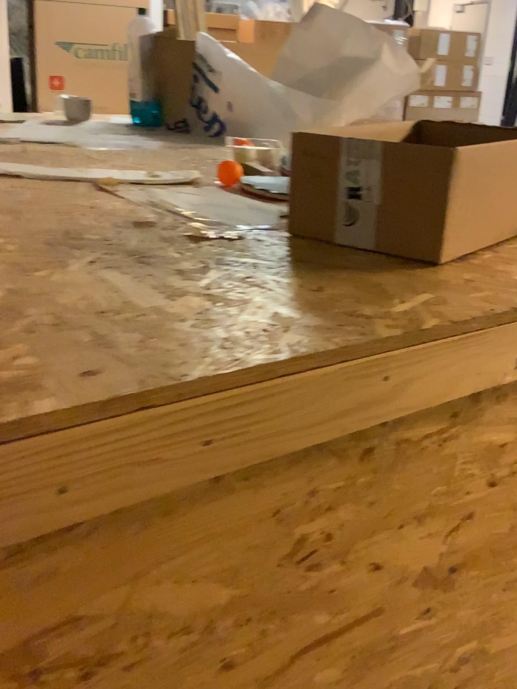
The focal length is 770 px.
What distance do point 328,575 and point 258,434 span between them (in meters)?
0.20

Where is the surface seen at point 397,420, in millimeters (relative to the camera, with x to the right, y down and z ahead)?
(116, 64, 646)

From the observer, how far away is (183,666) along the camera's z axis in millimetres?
602

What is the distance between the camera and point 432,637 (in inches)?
32.1

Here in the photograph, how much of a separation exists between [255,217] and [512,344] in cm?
41

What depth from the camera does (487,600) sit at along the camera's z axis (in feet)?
2.84

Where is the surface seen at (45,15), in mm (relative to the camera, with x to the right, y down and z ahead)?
(-1103, -1709, 4001)

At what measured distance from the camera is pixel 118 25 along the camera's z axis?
412cm

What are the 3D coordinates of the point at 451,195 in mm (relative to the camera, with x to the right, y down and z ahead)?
(199, -154, 792)

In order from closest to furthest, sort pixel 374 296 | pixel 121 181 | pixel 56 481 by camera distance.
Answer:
pixel 56 481
pixel 374 296
pixel 121 181

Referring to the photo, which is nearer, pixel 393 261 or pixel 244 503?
pixel 244 503

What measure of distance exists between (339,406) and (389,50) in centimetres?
163

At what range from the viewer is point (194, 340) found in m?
0.55

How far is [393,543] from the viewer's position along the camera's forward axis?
72cm

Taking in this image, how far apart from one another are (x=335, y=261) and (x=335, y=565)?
0.31 m

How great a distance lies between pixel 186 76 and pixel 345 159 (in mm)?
1568

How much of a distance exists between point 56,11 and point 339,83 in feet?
8.63

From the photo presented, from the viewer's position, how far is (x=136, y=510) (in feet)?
1.70

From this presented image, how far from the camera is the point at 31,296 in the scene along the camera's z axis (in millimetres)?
628

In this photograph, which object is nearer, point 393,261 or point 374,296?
point 374,296

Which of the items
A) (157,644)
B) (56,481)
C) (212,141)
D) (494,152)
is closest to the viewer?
(56,481)

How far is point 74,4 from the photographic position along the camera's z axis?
4034 mm

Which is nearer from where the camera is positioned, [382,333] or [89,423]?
[89,423]
